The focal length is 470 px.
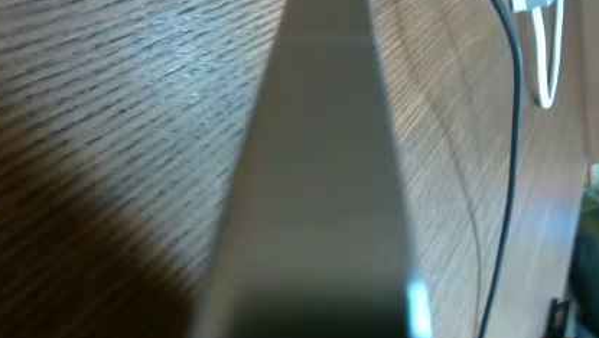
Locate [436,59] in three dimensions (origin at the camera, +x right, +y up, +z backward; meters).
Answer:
(0.066, 0.052, -0.220)

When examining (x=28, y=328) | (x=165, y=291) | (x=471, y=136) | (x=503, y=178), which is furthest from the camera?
(x=503, y=178)

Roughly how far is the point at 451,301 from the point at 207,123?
18.5 centimetres

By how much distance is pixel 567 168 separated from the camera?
0.572 meters

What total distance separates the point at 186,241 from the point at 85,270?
0.076 feet

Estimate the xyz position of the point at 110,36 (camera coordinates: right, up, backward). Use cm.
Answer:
(-3.7, 2.6, -9.2)

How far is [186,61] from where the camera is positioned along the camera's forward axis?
0.348 ft

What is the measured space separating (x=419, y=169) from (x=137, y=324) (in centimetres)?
14.2

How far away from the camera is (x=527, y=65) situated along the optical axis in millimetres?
373

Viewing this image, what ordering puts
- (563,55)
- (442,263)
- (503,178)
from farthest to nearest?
(563,55), (503,178), (442,263)

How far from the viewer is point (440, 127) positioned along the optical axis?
22.5 centimetres

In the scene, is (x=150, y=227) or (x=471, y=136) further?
(x=471, y=136)

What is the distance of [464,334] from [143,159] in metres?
0.228

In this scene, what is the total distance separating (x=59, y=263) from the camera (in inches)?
3.38

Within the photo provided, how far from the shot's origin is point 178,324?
10.7 centimetres

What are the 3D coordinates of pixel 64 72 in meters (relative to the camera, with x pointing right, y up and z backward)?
(-0.042, 0.017, -0.086)

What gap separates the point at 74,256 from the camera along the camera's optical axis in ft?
0.289

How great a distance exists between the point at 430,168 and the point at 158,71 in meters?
0.149

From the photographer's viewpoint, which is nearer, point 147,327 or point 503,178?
point 147,327

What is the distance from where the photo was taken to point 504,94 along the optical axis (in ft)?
1.047

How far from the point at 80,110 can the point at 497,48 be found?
281mm

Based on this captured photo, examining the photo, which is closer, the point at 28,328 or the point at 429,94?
the point at 28,328

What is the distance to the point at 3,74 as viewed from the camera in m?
0.078
